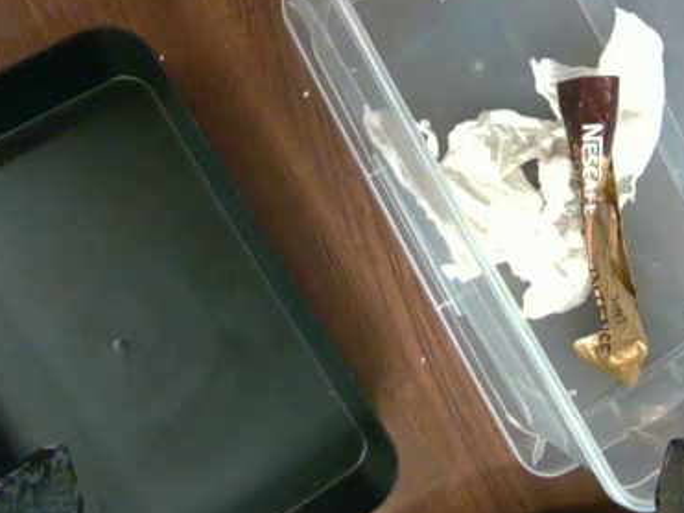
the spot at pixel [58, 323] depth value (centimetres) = 32
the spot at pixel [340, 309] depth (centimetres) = 34
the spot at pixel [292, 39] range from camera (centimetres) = 34
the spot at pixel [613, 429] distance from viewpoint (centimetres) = 35
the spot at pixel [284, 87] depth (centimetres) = 34
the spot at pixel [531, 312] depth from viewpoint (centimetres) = 34
